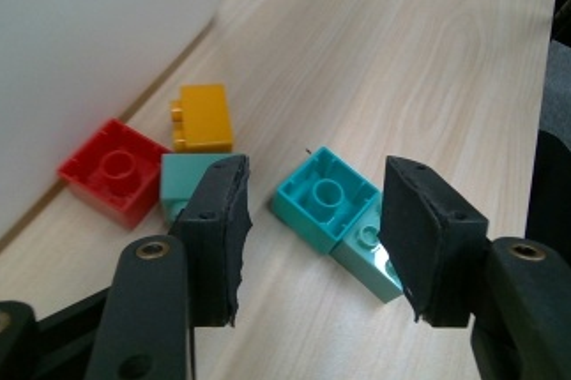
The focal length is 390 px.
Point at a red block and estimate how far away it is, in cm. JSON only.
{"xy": [112, 170], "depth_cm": 15.4}
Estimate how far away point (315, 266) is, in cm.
16.5
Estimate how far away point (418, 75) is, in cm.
23.9
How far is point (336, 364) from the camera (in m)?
0.147
